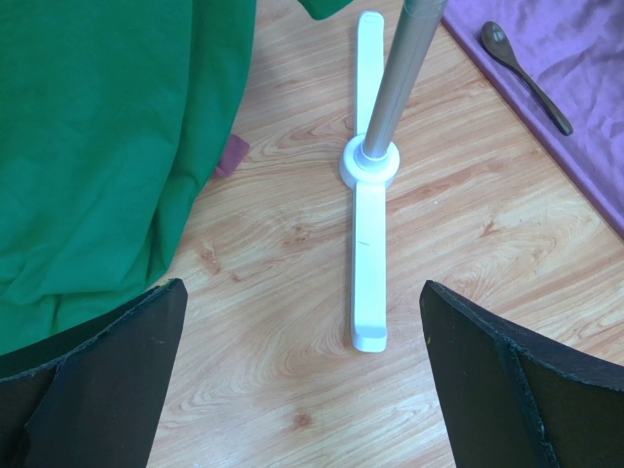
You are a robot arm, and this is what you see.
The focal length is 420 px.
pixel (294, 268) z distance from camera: 41 centimetres
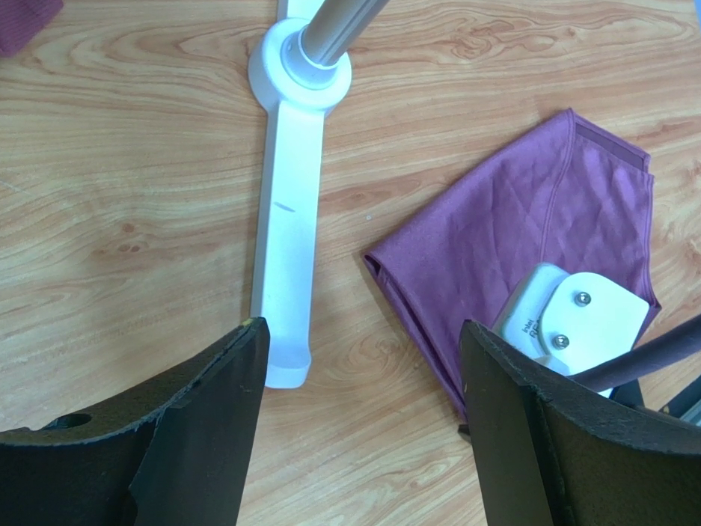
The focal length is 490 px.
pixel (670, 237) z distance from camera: 49 centimetres
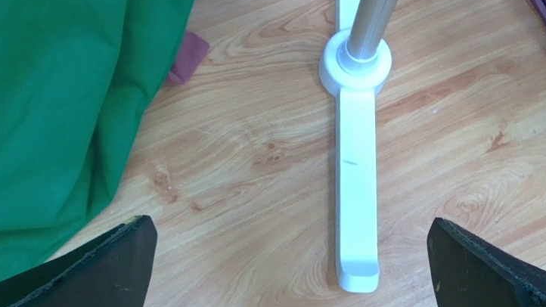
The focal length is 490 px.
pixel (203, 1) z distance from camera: 44 centimetres
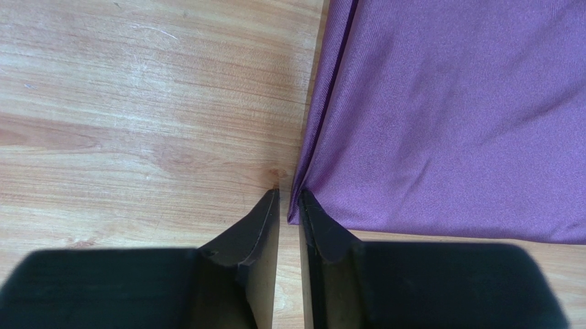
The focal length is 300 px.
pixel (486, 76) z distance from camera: 13 centimetres
